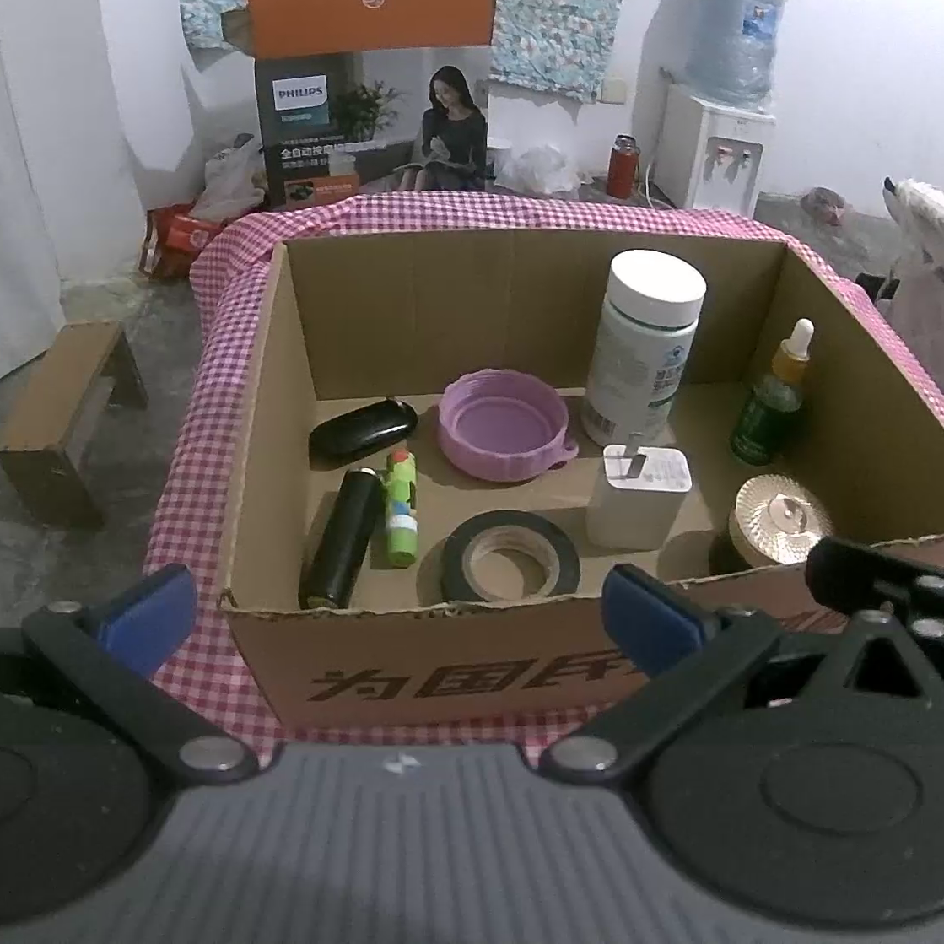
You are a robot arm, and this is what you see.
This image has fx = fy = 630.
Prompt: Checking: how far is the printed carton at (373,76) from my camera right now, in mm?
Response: Somewhere near 1009 millimetres.

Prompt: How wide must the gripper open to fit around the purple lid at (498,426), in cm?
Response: Approximately 7.5 centimetres.

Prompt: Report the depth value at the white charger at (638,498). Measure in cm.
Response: About 27.3 centimetres.

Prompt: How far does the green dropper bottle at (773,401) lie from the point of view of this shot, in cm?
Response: Around 30.5 centimetres.

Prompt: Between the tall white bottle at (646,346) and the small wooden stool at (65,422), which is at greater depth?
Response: The farther one is the small wooden stool.

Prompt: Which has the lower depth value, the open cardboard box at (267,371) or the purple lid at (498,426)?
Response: The open cardboard box is closer to the camera.

